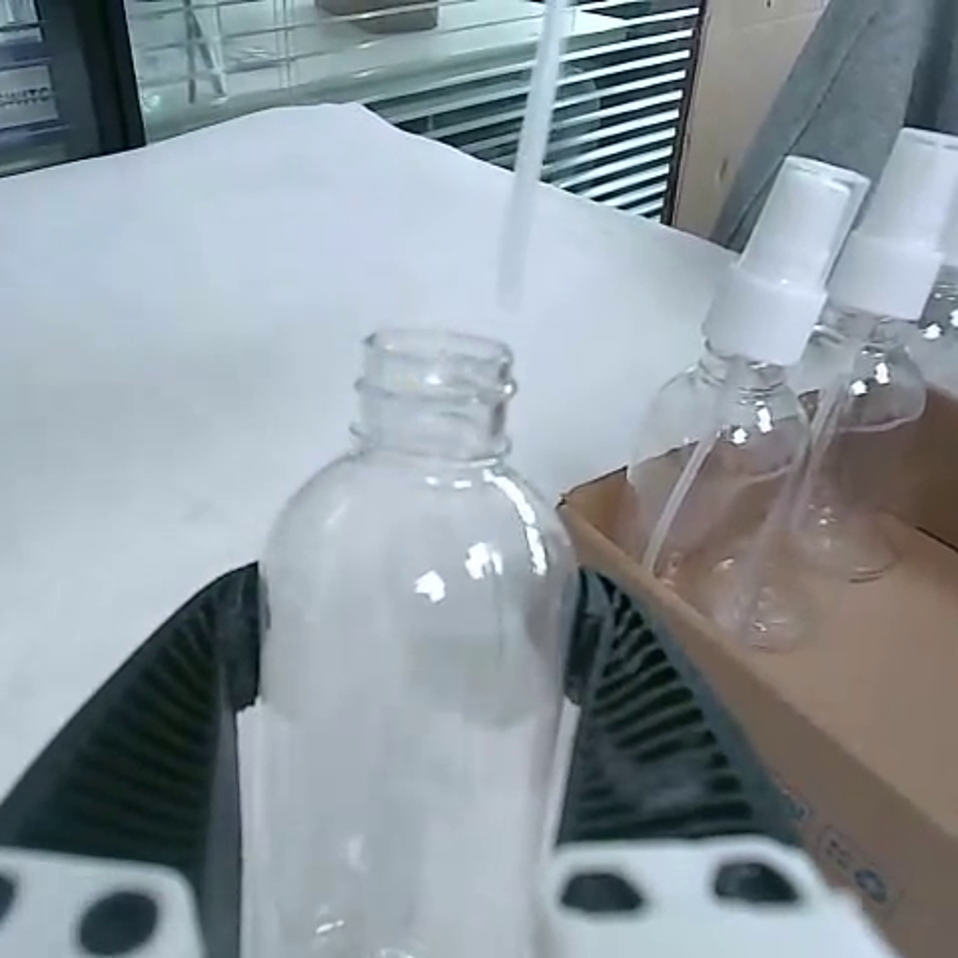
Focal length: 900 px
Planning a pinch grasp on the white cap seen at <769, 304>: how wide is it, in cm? 1.9 cm.
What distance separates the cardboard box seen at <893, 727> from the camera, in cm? 26.4 cm.
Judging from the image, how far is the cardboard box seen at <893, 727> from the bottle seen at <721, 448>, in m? 0.108 m.
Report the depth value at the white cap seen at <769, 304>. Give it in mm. 203 mm.
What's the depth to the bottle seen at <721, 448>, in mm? 227 mm.
